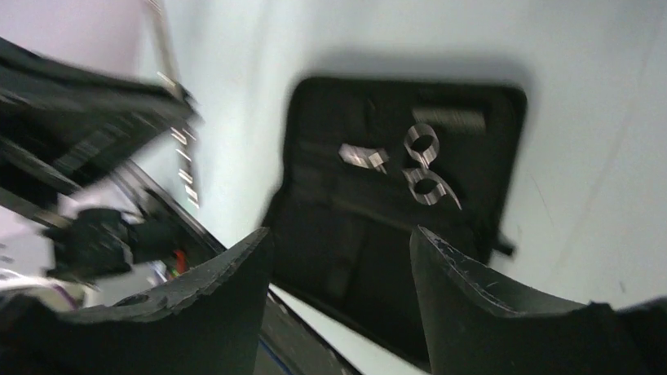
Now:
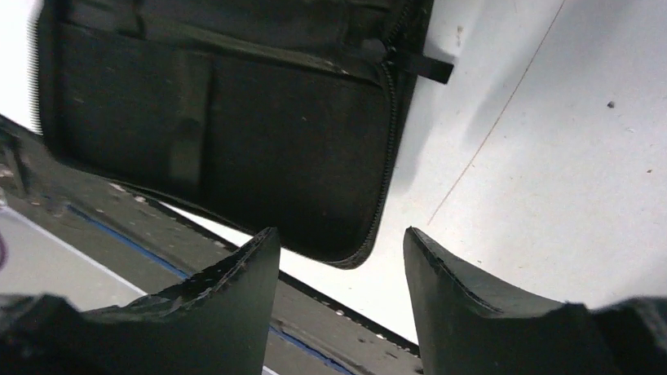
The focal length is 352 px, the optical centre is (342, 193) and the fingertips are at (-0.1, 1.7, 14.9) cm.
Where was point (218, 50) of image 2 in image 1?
[372, 221]
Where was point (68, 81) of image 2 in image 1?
[276, 226]
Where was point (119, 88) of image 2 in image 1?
[306, 234]
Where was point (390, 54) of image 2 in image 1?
[476, 236]
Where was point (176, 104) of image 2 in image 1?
[339, 248]
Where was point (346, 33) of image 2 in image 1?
[452, 224]
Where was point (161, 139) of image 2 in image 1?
[325, 267]
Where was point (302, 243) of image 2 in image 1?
[407, 351]
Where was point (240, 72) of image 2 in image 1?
[383, 235]
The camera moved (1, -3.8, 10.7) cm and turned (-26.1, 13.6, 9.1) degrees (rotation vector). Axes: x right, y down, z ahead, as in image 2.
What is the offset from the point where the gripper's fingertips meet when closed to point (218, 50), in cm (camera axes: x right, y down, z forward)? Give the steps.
Match in image 1: (372, 221)
Lens distortion: small
Corrected for the turn = (372, 221) rotated by (26.1, -13.6, -9.1) degrees = (277, 55)
Parallax in x = 277 - 218 = 59 px
Pixels from centre = 277 - 342 = -65 px
Depth = (focal length * move right - pixels from centre * move ahead) / parallax = (352 * 1 - (-65) * 10.7) / 59 = (352 - (-695.5)) / 59 = 1047.5 / 59 = 17.8 cm
Right of the camera = (x - centre x) * depth / focal length = (218 - 342) * 17.8 / 352 = -6.3 cm
Down from the camera = (y - centre y) * depth / focal length = (50 - 193) * 17.8 / 352 = -7.2 cm
Offset = (right, down, depth) - fingertips = (-6.3, -7.2, 17.8) - (-0.1, 1.7, 14.9) = (-6.2, -8.9, 2.9) cm
Between the fingers? no
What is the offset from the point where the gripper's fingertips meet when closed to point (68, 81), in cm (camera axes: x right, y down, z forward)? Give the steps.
Match in image 1: (276, 226)
Lens distortion: small
Corrected for the turn = (276, 226) rotated by (26.1, -13.6, -9.1) degrees = (169, 75)
Parallax in x = 169 - 68 = 101 px
Pixels from centre = 169 - 342 = -173 px
Depth = (focal length * move right - pixels from centre * move ahead) / parallax = (352 * 1 - (-173) * 10.7) / 101 = (352 - (-1851.1)) / 101 = 2203.1 / 101 = 21.8 cm
Right of the camera: about -17.3 cm
Down from the camera: about -7.0 cm
Offset = (right, down, depth) - fingertips = (-17.3, -7.0, 21.8) - (-0.1, 1.7, 14.9) = (-17.2, -8.7, 6.9) cm
Between the fingers? no
